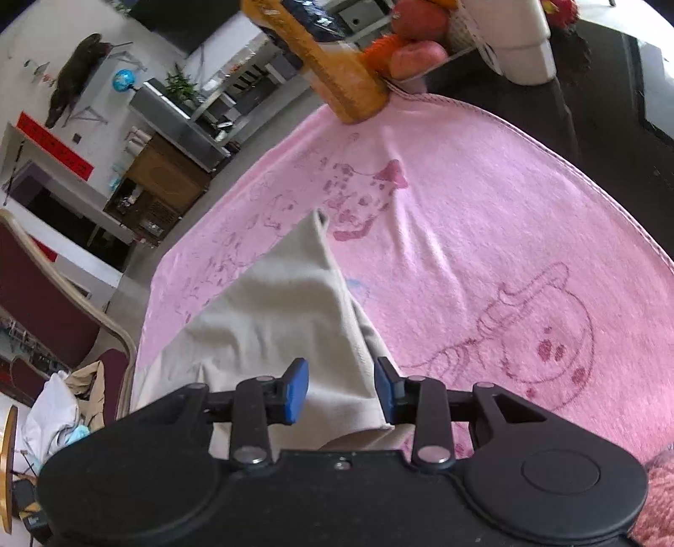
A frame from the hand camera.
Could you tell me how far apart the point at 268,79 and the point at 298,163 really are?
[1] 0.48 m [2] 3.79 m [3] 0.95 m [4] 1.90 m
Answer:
[4] 1.90 m
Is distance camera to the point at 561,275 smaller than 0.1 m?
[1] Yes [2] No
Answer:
[2] No
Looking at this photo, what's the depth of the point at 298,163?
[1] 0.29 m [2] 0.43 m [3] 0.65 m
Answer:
[2] 0.43 m
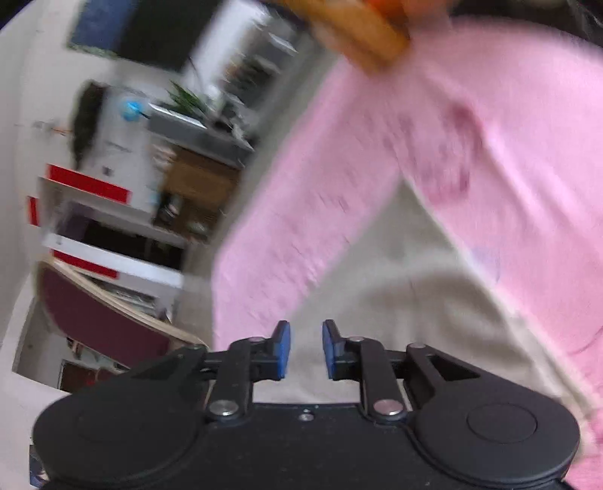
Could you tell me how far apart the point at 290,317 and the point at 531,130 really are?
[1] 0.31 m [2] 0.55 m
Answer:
[1] 0.31 m
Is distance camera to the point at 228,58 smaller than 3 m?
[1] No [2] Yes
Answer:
[2] Yes
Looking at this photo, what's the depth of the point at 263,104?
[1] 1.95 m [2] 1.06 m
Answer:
[1] 1.95 m
